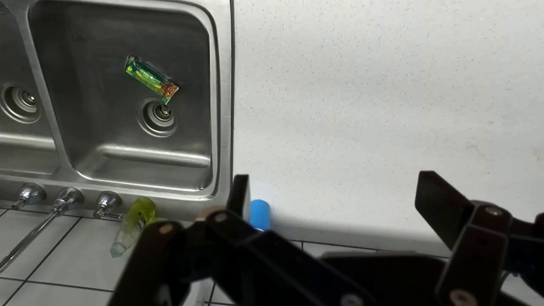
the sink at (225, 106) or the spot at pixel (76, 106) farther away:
spot at pixel (76, 106)
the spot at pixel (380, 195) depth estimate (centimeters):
74.7
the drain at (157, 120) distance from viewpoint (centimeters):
85.6
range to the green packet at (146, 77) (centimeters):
76.3
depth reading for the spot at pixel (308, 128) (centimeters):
67.2
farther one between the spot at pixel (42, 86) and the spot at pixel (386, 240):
spot at pixel (386, 240)
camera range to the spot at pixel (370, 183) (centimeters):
73.1
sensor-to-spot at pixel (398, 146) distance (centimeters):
67.8
